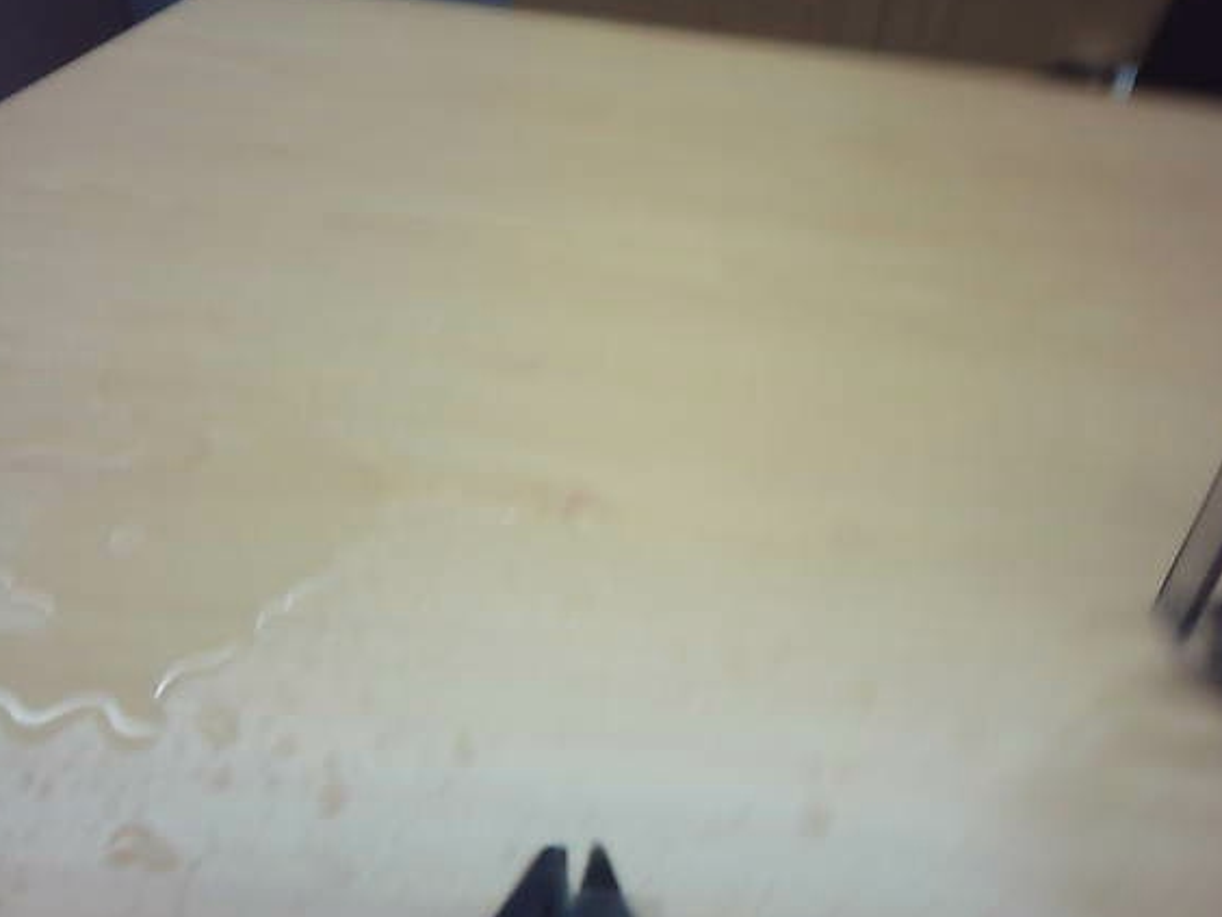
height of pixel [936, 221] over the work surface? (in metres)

Around 0.000 m.

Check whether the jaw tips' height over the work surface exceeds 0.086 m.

Yep.

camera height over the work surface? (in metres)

Around 0.216 m.

